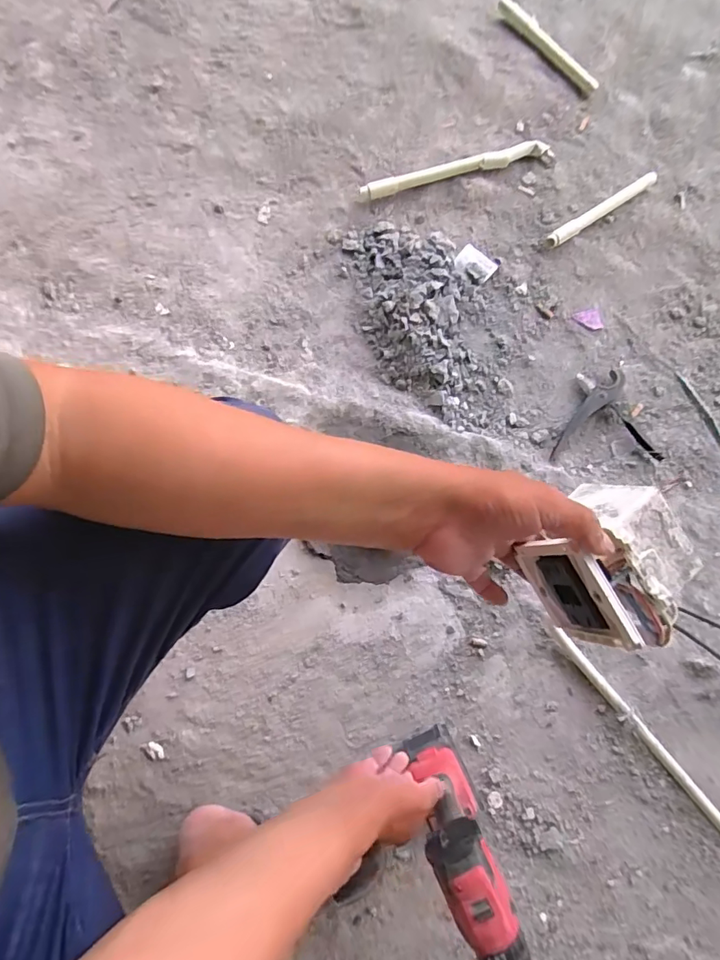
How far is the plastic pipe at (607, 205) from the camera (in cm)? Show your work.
Edge pixels: (546, 246), (656, 173)
Physical span ≈ 21.7 cm
Span in pixels = √((656 - 546)² + (246 - 173)²) = 132 px
Focal length ≈ 470 px
Distance from the camera = focal length · physical span / span in pixels = 470 · 21.7 / 132 = 77.3 cm
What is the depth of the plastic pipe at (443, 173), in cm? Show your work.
Edge pixels: (358, 191), (550, 148)
Physical span ≈ 32.8 cm
Span in pixels = √((550 - 358)² + (191 - 148)²) = 197 px
Distance from the camera = focal length · physical span / span in pixels = 470 · 32.8 / 197 = 78.3 cm
